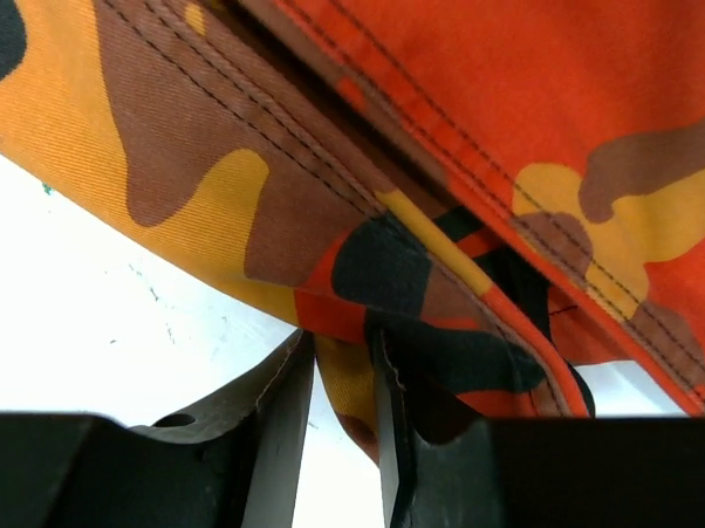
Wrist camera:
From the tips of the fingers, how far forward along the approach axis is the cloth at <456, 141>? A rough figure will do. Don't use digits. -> Fifteen millimetres
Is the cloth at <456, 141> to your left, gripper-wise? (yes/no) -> No
